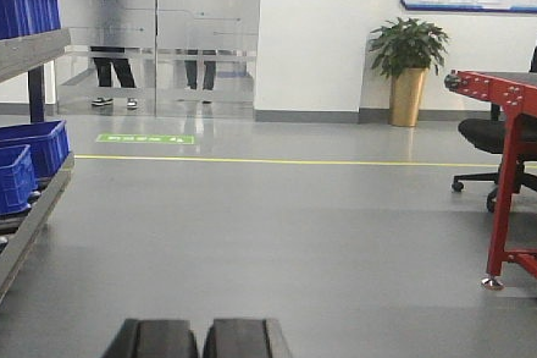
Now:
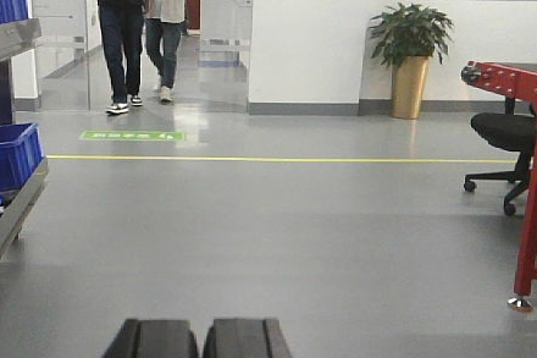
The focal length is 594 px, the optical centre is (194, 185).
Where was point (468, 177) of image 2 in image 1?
[456, 178]
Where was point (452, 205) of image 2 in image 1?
[441, 203]
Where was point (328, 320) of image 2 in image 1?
[322, 293]
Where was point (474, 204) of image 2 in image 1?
[460, 202]
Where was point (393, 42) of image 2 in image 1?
[392, 54]
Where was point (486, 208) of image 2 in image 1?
[471, 205]
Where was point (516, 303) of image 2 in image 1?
[489, 283]
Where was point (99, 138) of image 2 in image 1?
[115, 141]
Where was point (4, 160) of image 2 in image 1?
[39, 151]
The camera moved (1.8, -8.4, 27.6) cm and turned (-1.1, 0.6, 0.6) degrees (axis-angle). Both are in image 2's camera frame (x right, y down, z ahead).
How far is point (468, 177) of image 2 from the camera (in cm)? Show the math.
Same point in image 1: (456, 178)
Lens distortion: small
Without the rotation = (456, 178) rotated by (1.1, -0.6, -0.6) degrees = (449, 164)
Disparity in x = 449 - 468 = -19 px
Pixels from centre = 449 - 194 = 255 px
Depth = (focal length * move right - pixels from centre * move ahead) / disparity = (594 * 1.8 - 255 * 27.6) / (-19) = (1069.2 - 7038) / (-19) = -5968.8 / (-19) = 314.1 cm
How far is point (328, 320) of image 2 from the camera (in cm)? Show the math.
Same point in image 1: (322, 293)
Lens distortion: small
Without the rotation = (322, 293) rotated by (1.1, -0.6, -0.6) degrees = (316, 280)
Disparity in y = 280 - 320 = -40 px
Pixels from centre = 280 - 185 = 95 px
Depth = (focal length * move down - pixels from centre * move ahead) / disparity = (594 * (-8.4) - 95 * 27.6) / (-40) = (-4989.6 - 2622) / (-40) = -7611.6 / (-40) = 190.3 cm
